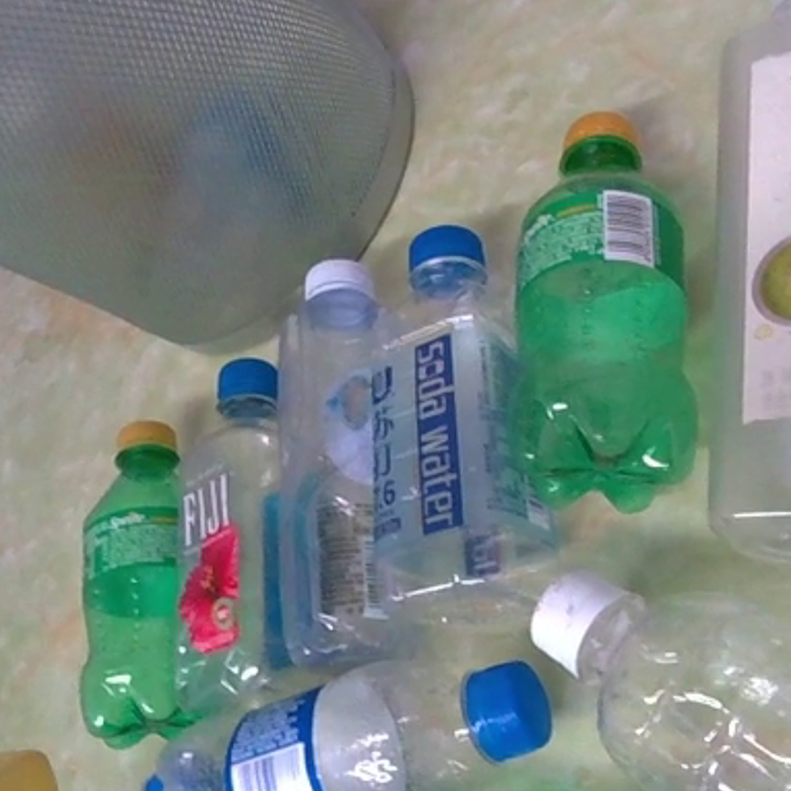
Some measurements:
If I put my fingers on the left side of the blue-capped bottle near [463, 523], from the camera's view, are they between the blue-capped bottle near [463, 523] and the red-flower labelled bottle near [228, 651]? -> yes
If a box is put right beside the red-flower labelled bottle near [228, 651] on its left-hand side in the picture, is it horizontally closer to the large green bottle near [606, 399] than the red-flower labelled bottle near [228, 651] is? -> no
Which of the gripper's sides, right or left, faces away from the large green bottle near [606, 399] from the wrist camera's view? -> left
